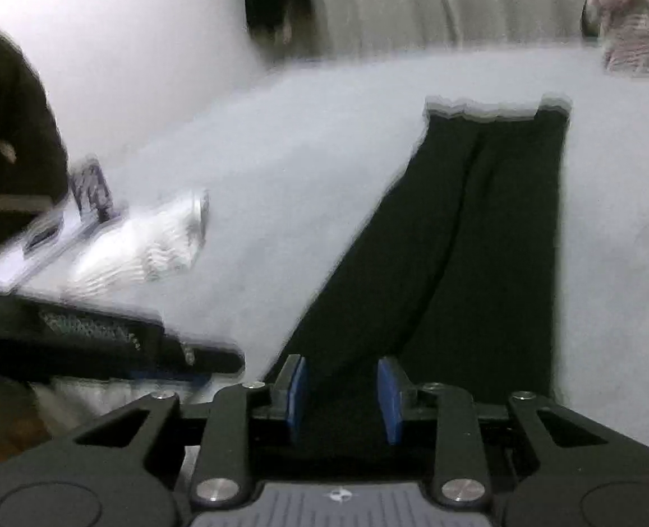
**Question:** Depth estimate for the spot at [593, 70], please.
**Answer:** 74.3 cm

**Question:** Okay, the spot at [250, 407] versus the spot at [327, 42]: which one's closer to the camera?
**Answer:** The spot at [250, 407]

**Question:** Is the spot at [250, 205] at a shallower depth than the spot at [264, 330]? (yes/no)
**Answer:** No

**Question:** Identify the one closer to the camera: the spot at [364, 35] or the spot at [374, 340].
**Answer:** The spot at [374, 340]

